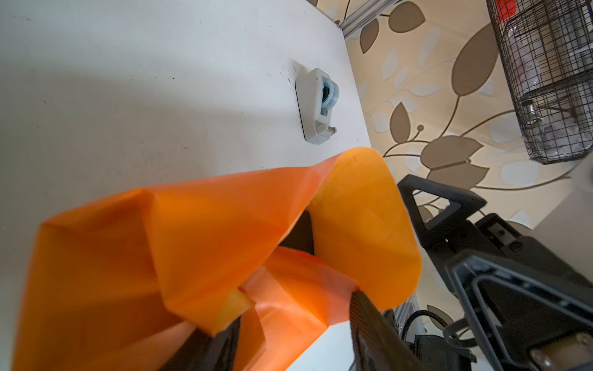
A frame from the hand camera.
- how much behind point (174, 39) is point (498, 56)
(Unit: cm)
- Just about 24cm.
- What's the distance to the grey-white tape dispenser seen at (316, 106) from the camera position in cm?
- About 36cm from the camera.
- distance camera point (307, 31)
(Unit: cm)
- The depth is 47cm.
- depth from camera for point (427, 343)
(Unit: cm)
- Estimated at 36cm.
- Say which is more distant from the camera: point (466, 279) or point (293, 43).
- The farther one is point (293, 43).
